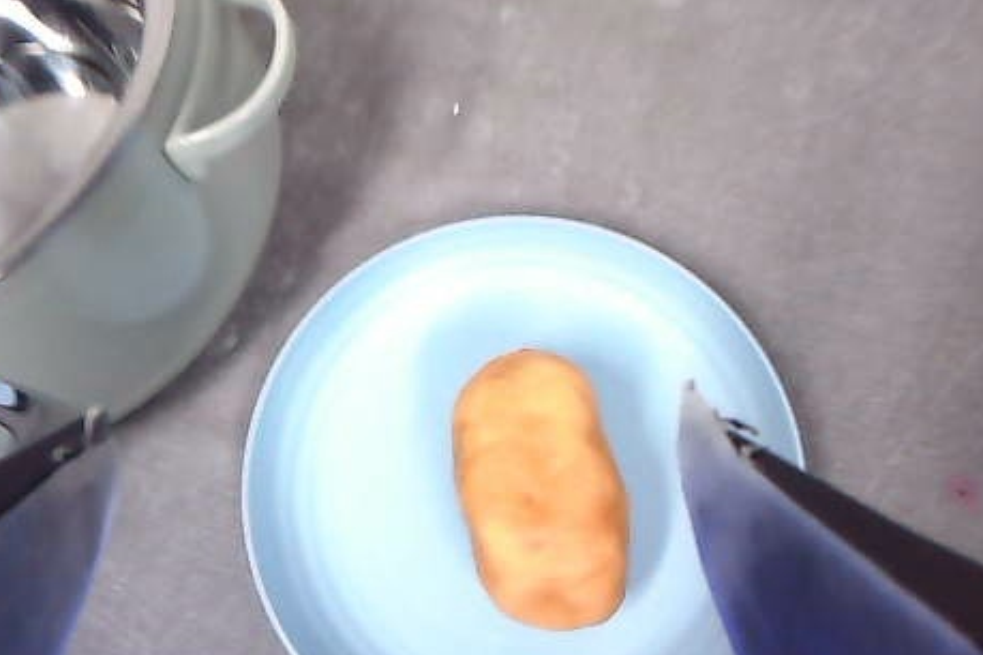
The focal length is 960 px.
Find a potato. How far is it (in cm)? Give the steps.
Pixel: (540, 484)
Edges: (504, 354), (578, 627)
Span in the image = √((578 − 504)² + (627 − 354)²) = 283 px
Actual span ≈ 9.1 cm
Distance = focal length × actual span / span in the image = 960 × 9.1 / 283 = 30.9 cm
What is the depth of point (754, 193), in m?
0.40
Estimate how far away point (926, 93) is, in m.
0.41
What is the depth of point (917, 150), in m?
0.40
